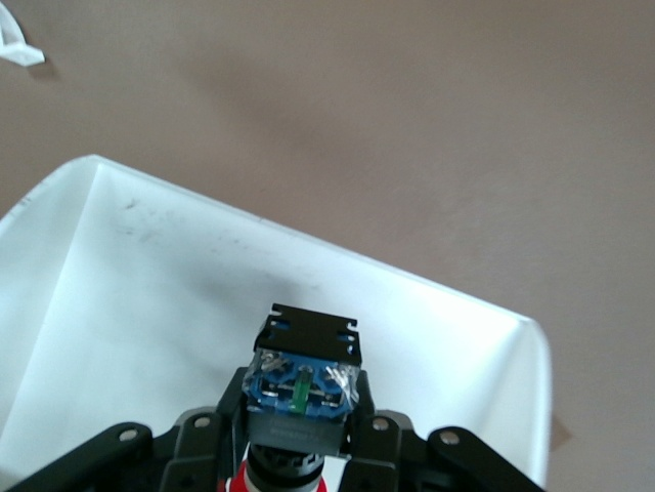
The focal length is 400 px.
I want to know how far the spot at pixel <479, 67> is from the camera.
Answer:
13.3 in
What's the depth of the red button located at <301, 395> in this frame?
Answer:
5.1 in
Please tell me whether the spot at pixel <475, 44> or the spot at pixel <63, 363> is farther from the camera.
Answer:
the spot at pixel <475, 44>
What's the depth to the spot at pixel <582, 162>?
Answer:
13.1 in
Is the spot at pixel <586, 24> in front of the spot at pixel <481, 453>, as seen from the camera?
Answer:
nope
